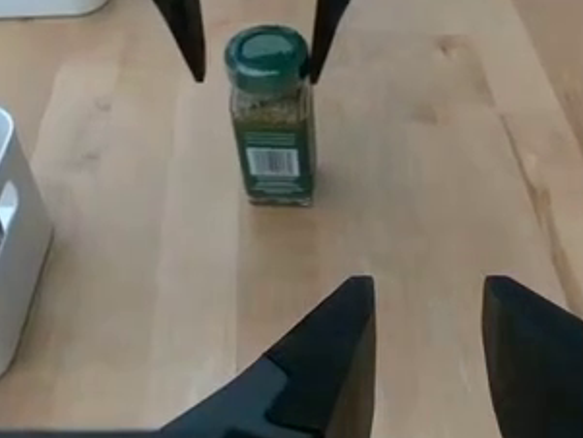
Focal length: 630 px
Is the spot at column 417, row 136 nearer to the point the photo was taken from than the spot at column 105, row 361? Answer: No
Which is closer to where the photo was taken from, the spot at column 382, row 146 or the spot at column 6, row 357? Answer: The spot at column 6, row 357
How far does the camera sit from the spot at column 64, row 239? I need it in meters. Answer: 0.402 m
